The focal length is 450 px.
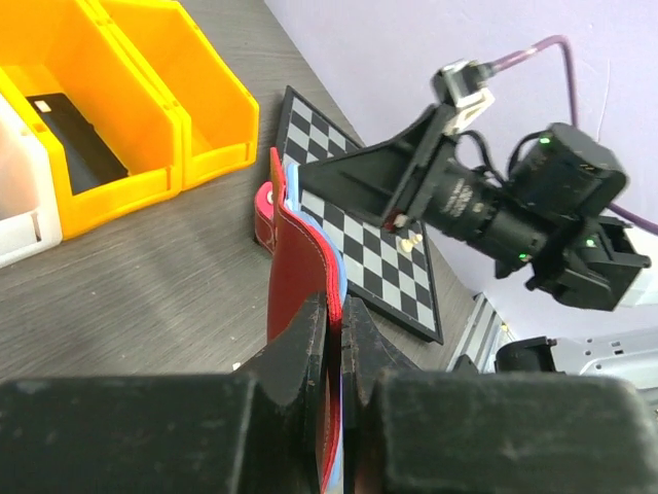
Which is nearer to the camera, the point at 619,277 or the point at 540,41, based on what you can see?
the point at 619,277

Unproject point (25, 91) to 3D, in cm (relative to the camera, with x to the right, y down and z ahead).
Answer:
(-25.7, -13.2, 37.9)

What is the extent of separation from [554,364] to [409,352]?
0.563ft

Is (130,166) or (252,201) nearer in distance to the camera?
(130,166)

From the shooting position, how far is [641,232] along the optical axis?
369 mm

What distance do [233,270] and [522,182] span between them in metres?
0.28

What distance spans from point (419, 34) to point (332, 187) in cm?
52.7

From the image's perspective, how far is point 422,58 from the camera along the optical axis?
0.75 meters

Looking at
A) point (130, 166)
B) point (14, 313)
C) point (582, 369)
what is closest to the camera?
point (14, 313)

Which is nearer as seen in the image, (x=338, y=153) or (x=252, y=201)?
(x=252, y=201)

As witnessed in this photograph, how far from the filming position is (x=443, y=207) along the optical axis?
1.109ft

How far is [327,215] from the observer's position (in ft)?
1.87

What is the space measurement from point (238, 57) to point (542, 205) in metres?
0.51

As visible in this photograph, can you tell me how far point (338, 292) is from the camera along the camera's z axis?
0.439 feet

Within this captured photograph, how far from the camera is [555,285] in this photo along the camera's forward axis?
357 mm

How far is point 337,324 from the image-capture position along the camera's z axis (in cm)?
12.3

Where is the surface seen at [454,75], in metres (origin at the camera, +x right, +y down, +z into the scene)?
(0.094, -0.128, 0.328)

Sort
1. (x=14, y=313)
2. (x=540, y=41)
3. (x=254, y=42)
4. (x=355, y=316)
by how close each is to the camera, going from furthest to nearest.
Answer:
(x=254, y=42) → (x=540, y=41) → (x=14, y=313) → (x=355, y=316)

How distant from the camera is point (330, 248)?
0.500 ft

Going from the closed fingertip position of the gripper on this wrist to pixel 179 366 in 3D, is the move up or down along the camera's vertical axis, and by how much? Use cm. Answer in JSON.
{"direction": "down", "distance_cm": 7.6}

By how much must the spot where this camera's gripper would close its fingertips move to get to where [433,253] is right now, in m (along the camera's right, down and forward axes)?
(0.186, -0.007, 0.635)

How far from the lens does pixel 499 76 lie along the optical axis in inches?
27.91

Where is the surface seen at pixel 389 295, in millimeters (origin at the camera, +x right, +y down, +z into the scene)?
(79, 64, 576)

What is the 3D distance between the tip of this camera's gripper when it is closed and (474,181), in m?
0.23

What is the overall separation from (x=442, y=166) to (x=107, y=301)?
0.27 metres

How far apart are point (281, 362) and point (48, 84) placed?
0.43 meters

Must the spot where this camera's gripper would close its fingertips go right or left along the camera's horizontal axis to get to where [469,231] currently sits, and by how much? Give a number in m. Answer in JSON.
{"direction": "right", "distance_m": 0.111}
